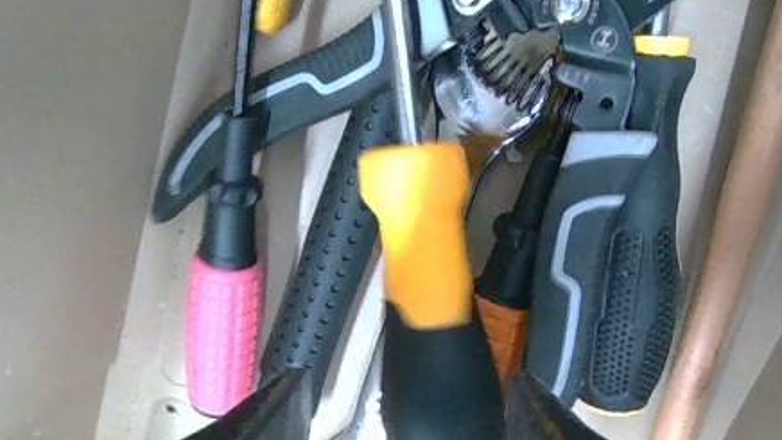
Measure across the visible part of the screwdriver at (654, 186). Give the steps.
Physical size ≈ 9.8 cm
Opposite edges: (619, 413), (678, 37)
Apparent size = √((678 − 619)² + (413 − 37)²) = 381 px
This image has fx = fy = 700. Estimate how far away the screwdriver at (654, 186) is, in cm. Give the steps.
Depth = focal length × physical size / apparent size = 700 × 9.8 / 381 = 18.0 cm
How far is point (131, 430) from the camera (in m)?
0.239
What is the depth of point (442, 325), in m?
0.162
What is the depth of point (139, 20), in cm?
16.8
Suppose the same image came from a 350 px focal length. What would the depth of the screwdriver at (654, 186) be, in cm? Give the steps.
Depth = focal length × physical size / apparent size = 350 × 9.8 / 381 = 9.0 cm
